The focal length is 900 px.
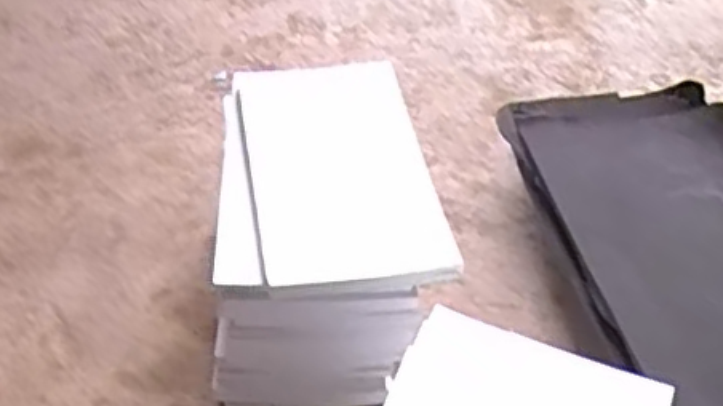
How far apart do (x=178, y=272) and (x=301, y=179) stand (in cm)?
22.4

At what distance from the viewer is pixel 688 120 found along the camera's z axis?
1.023 meters

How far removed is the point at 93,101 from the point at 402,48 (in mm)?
427

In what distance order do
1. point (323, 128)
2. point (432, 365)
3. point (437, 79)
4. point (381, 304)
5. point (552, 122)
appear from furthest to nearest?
point (437, 79), point (552, 122), point (323, 128), point (381, 304), point (432, 365)

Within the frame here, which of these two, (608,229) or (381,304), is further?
(608,229)

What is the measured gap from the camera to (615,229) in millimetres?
875

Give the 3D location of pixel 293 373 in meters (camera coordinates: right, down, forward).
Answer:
(-0.058, 0.145, 0.771)

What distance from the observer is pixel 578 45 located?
127.4cm

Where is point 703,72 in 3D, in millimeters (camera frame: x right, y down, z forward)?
(458, -175, 1223)

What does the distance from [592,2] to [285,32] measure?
1.505ft

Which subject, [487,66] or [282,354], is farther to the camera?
[487,66]

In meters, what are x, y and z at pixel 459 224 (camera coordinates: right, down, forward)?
(0.108, 0.024, 0.995)

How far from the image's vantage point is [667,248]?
86.3 cm

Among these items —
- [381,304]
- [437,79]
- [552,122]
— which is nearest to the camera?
[381,304]

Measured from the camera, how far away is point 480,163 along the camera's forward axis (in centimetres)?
107.3

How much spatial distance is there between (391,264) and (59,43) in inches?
29.12

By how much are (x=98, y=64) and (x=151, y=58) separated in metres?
0.071

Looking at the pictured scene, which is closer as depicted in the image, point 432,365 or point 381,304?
point 432,365

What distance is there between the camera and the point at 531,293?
0.929m

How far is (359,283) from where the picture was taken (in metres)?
0.701

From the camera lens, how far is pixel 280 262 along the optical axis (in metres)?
0.705

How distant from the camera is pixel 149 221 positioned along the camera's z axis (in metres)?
0.976

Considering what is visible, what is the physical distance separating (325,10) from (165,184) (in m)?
0.450
